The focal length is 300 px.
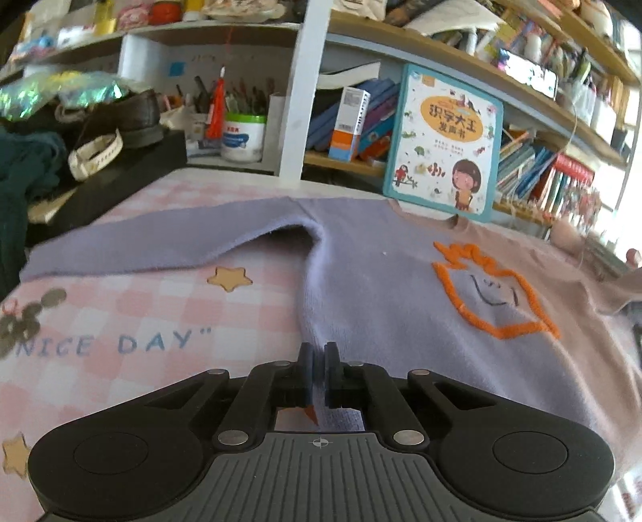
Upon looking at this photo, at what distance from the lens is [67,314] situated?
0.496 ft

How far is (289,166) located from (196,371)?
441 millimetres

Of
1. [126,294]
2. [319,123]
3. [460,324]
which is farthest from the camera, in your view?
[319,123]

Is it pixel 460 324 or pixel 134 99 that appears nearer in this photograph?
pixel 460 324

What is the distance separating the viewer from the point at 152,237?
248 millimetres

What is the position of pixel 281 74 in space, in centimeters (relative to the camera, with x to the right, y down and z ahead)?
(-10.5, -52.2, 63.6)

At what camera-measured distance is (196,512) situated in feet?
0.118

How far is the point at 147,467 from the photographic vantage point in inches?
1.73

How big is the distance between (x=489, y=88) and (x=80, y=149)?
0.827 m

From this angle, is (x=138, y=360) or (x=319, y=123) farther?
(x=319, y=123)

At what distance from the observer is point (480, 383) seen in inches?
6.19

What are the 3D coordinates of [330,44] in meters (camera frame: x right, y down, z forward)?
(0.021, -0.588, 0.588)

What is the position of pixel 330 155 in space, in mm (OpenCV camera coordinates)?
(15, -231, 534)

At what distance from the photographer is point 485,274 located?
0.303 meters

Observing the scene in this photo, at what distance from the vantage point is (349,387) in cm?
9.3

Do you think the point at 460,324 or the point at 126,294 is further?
the point at 460,324

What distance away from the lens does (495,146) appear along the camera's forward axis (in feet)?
1.686

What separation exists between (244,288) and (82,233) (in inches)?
7.52

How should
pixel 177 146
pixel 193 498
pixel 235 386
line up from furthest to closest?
pixel 177 146
pixel 235 386
pixel 193 498

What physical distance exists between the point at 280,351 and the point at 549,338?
219mm

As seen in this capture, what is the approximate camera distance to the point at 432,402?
0.241ft

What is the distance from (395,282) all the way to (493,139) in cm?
49.5

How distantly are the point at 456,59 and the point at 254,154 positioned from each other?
0.457 m
